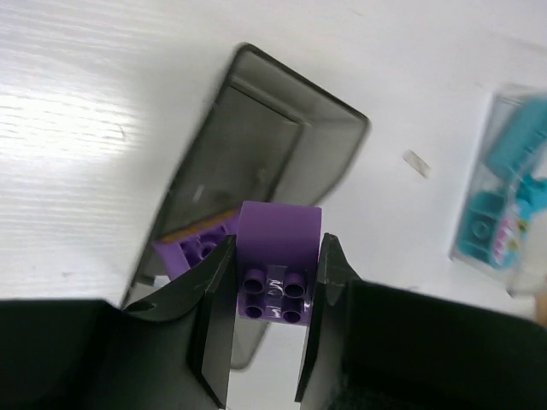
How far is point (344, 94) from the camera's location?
23.8 centimetres

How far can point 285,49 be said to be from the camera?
0.712 ft

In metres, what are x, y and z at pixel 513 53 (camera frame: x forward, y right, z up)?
(0.275, 0.198, 0.128)

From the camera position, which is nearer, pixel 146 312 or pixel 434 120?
pixel 146 312

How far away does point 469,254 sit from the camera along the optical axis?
303mm

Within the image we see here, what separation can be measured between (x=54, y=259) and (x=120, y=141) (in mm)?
84

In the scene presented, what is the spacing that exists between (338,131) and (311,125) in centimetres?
3.6

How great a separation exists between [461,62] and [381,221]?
14.0cm

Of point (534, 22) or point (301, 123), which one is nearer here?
point (301, 123)

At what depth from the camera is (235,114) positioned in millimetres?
217

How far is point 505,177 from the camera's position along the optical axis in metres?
0.276

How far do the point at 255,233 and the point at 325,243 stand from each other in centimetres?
2.7

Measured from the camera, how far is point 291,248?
0.410 feet

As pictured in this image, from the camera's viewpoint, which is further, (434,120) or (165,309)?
(434,120)

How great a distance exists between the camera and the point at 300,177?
9.57 inches

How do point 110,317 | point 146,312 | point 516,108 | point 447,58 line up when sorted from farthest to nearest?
point 516,108 > point 447,58 > point 146,312 > point 110,317

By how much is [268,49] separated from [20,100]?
0.145 meters

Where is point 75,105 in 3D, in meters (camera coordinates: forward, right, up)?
(0.189, -0.112, 0.058)

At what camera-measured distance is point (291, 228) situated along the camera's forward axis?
12.7 cm

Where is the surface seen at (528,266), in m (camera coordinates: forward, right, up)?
(0.351, 0.270, -0.061)

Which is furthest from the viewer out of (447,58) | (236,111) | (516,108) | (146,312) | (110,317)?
(516,108)

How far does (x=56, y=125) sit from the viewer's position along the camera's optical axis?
188mm

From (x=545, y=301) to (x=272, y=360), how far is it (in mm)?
321
